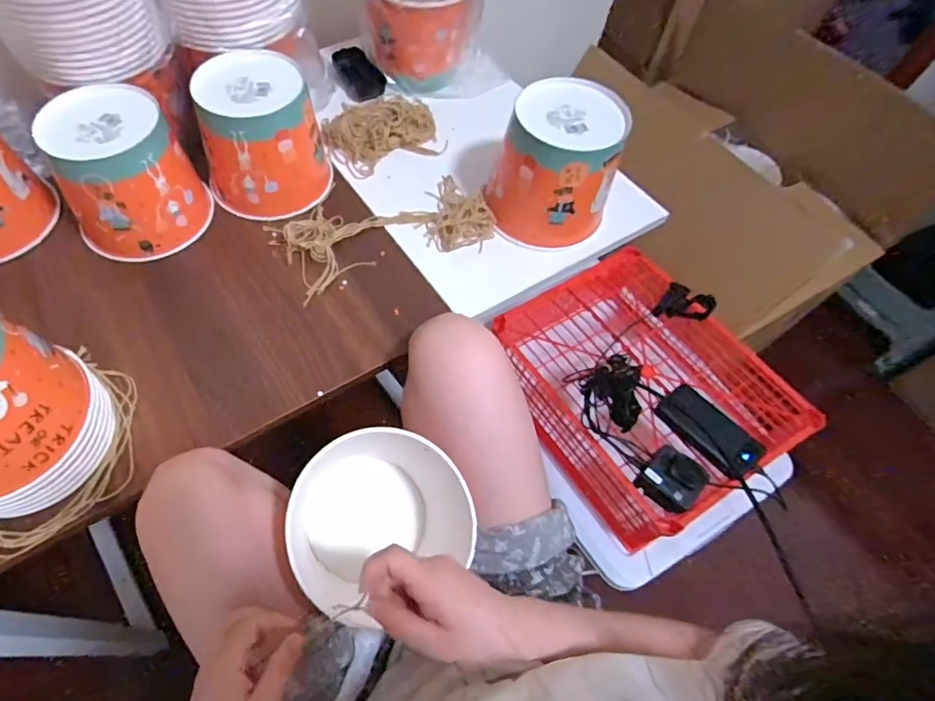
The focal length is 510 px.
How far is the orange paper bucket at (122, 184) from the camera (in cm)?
59.4
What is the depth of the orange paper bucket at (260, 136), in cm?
62.8
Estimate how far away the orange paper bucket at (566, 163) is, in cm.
61.2
